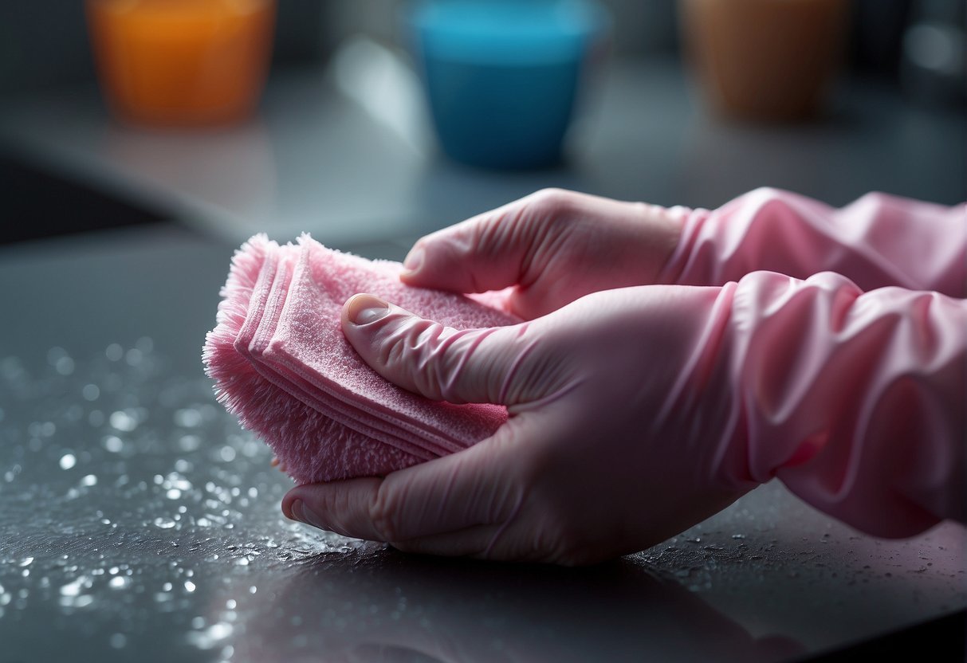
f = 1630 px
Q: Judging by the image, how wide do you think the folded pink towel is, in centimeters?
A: 10.5
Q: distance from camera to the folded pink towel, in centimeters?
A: 59.2
